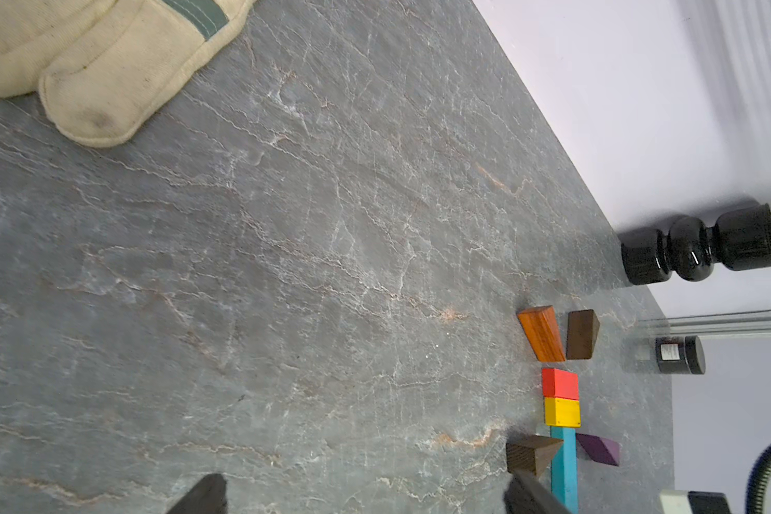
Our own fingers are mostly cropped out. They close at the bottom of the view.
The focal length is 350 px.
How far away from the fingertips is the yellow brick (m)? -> 0.380 m
